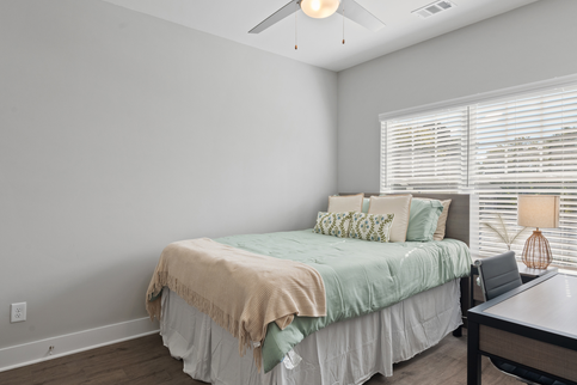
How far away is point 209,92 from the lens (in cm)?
361

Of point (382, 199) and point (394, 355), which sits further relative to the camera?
point (382, 199)

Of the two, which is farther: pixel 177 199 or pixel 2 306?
pixel 177 199

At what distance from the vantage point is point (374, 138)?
14.3 feet

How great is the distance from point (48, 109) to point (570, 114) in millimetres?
4005

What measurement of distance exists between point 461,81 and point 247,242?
2.51m

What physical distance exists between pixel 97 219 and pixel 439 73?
11.2 ft

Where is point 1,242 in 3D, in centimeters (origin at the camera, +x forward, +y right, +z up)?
(262, -202, -35)

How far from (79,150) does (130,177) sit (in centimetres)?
43

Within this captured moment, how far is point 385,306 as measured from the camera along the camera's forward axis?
2.35 meters

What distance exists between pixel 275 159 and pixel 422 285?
212 cm

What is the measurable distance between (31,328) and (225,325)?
1.72 metres

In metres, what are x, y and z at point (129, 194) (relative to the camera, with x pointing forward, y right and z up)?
(3.14, -1.34, -0.01)

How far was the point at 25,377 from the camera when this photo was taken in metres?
2.50

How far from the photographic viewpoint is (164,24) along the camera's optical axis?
3.32 meters

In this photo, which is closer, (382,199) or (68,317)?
(68,317)

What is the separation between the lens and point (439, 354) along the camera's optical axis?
2.77 meters

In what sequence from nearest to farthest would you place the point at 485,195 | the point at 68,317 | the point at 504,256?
the point at 504,256 → the point at 68,317 → the point at 485,195

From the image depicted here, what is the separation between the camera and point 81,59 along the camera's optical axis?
2925 millimetres

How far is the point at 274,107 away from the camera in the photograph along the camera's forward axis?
13.5ft

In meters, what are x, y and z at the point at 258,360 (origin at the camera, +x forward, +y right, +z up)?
(1.77, -0.14, -0.80)

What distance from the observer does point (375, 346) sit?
2394 millimetres

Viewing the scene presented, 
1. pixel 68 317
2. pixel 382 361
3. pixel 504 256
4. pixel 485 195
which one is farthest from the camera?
pixel 485 195
